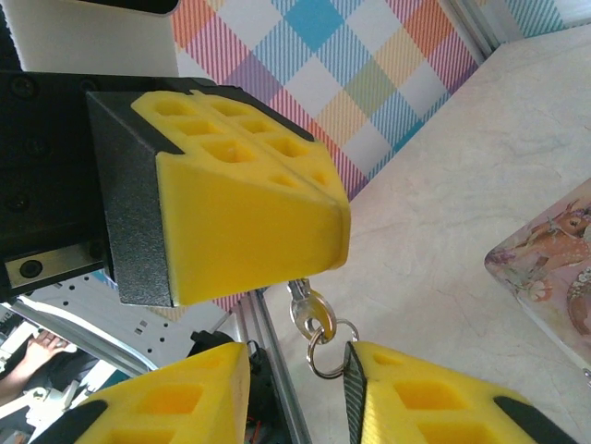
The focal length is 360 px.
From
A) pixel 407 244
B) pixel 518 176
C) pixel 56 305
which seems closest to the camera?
pixel 56 305

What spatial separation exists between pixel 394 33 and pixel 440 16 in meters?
0.107

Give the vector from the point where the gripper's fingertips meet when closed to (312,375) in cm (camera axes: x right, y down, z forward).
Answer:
(2.8, 17.1, 39.9)

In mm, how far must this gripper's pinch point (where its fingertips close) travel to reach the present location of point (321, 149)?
56

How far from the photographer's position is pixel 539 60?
590 mm

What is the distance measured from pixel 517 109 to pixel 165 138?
2.036ft

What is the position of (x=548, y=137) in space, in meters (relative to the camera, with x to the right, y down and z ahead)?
(0.332, -0.111, 0.463)

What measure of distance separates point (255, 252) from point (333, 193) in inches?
0.83

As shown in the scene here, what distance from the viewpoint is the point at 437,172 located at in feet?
1.947

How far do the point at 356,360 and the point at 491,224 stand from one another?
42.9cm

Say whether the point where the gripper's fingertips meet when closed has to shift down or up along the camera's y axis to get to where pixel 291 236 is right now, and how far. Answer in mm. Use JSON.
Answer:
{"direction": "up", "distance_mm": 32}

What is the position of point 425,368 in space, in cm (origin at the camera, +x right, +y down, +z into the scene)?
(2.7, 3.0, 7.4)

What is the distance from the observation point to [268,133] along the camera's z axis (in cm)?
9.7

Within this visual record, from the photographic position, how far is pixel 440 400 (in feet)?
0.229

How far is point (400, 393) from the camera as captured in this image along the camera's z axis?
7.0cm

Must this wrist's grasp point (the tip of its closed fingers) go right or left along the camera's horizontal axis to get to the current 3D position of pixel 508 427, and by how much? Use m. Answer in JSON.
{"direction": "right", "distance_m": 0.032}

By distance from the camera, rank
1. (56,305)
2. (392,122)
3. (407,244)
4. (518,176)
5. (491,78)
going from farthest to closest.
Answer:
(392,122) > (491,78) > (407,244) > (518,176) > (56,305)

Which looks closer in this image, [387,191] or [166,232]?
[166,232]

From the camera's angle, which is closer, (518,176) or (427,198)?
(518,176)

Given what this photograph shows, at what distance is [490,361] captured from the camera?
33.3 centimetres

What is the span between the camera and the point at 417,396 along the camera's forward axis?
0.238ft

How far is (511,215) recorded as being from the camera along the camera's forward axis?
42.4 centimetres

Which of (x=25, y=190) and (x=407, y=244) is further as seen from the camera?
(x=407, y=244)

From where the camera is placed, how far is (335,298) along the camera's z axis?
567 millimetres

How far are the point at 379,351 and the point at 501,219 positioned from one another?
0.420 meters

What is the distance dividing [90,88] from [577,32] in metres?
0.737

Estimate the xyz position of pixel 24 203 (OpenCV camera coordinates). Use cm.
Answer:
(-7.5, -0.6, 10.0)
